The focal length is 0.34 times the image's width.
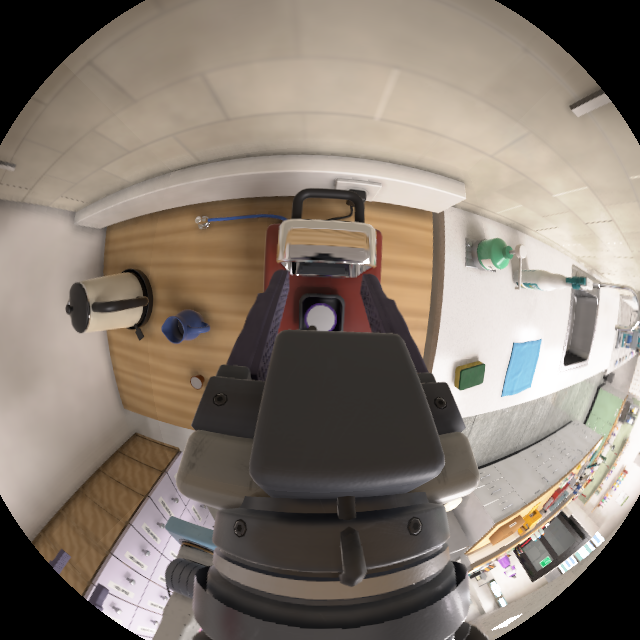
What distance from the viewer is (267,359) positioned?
0.097 meters

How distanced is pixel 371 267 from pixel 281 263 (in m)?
0.083

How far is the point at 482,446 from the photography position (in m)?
1.687

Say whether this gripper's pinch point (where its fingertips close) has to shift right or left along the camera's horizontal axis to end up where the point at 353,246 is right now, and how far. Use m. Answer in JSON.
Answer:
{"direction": "right", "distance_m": 0.024}

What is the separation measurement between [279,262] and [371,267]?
84 mm

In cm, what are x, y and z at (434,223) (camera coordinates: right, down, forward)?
(31.9, -26.9, 51.4)

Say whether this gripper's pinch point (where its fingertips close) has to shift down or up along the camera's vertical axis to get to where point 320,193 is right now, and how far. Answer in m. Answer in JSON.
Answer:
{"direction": "up", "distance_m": 0.091}

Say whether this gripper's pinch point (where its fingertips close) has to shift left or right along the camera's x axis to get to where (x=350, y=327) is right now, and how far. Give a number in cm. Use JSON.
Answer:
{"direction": "right", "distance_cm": 3.9}

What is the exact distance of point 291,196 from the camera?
1.507 ft

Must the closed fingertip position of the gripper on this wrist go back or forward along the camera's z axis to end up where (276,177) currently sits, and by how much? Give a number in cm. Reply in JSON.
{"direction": "forward", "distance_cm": 16.9}

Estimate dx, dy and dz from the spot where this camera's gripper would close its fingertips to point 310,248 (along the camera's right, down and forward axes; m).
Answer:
(-0.012, -0.030, 0.011)

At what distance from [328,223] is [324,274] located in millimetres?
101

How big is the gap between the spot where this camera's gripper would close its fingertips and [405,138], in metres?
0.281

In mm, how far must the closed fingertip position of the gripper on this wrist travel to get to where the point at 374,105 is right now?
244

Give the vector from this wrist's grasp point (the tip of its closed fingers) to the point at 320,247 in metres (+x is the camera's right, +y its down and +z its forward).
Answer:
(-0.004, -0.031, 0.011)

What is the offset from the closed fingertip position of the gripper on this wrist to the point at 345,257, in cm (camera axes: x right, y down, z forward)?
(1.7, -2.3, 1.2)

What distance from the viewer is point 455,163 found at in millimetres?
262

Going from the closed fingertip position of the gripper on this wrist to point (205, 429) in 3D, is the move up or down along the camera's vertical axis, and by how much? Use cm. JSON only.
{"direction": "down", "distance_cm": 5.9}

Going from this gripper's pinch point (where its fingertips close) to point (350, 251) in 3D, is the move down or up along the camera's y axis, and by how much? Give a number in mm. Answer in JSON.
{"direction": "up", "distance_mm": 28}

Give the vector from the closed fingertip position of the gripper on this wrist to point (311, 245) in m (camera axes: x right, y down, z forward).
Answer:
(-0.011, -0.033, 0.011)
